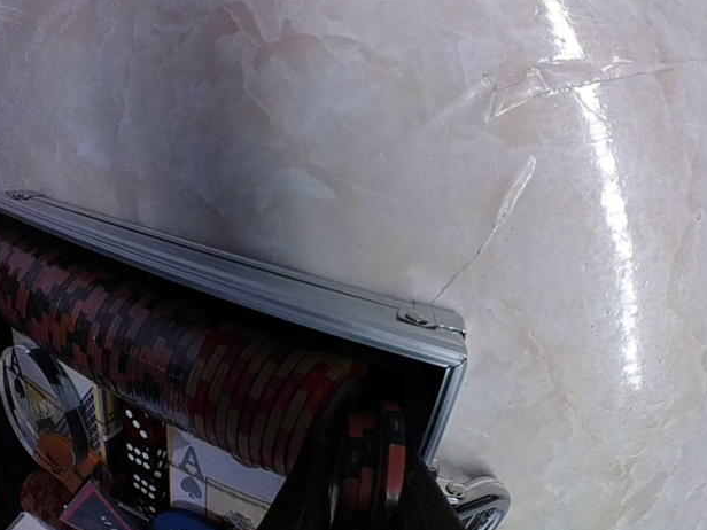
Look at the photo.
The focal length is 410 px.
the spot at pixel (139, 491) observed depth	14 centimetres
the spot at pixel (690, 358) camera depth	10 centimetres
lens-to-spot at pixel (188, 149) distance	13 centimetres
